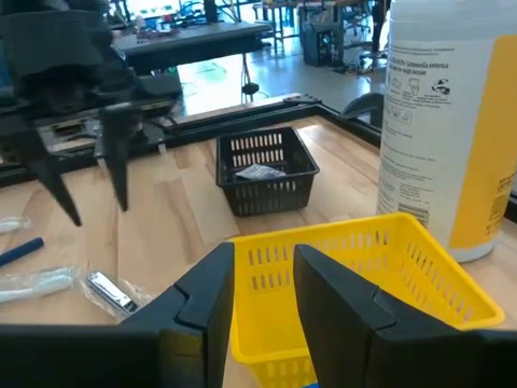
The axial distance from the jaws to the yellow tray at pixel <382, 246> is 6.4in.
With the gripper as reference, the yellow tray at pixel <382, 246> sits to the right.
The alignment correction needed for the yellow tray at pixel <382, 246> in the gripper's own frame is 4.3in right and 3.4in down.
